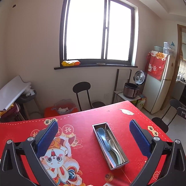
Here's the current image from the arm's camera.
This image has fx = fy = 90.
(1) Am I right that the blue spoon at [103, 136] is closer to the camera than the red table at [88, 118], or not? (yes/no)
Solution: Yes
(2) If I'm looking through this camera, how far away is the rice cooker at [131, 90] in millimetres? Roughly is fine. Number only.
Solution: 1354
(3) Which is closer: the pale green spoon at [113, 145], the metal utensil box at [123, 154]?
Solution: metal utensil box
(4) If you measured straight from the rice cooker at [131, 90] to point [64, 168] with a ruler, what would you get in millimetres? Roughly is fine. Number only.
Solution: 1383
